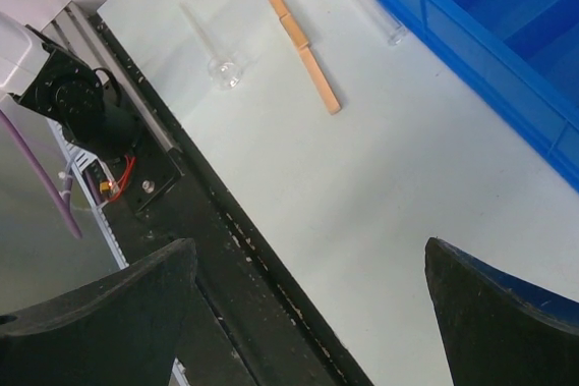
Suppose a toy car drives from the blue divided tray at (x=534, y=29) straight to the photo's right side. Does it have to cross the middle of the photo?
No.
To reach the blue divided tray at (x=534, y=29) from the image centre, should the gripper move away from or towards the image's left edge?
Away from.
